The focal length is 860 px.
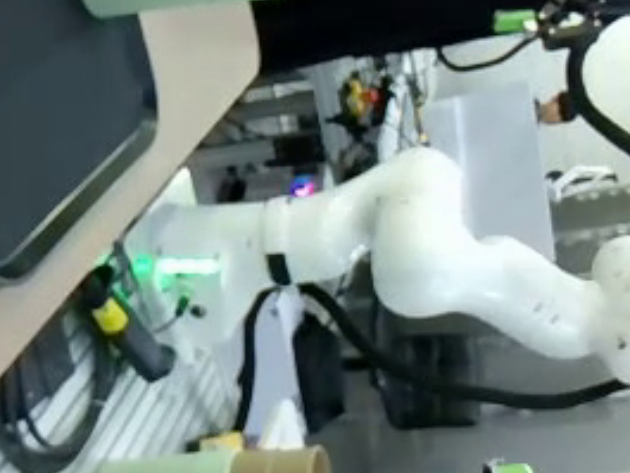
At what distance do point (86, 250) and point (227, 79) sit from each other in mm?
423

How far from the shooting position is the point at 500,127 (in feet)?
8.429

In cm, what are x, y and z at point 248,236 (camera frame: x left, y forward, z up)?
(8.1, 106.8, 0.0)

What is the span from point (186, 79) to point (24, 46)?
12.31 inches

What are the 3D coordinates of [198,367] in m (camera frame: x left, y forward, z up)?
(0.163, 1.217, -0.187)

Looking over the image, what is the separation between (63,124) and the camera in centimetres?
63.3

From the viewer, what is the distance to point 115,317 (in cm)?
91.4

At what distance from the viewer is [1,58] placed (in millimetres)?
560

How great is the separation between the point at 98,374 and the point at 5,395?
196 millimetres

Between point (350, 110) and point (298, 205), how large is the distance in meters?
1.487

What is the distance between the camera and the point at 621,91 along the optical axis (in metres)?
4.682

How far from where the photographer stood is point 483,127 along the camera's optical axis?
2588 millimetres

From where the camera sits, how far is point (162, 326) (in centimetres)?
104.2

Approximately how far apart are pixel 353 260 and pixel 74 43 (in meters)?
0.500

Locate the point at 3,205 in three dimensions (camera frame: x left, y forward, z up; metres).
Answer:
(0.206, 0.549, 0.020)

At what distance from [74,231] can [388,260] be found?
0.441 m

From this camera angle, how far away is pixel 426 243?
959 millimetres

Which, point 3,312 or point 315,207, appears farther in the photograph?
point 315,207

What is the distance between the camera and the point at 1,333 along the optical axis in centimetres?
53.4
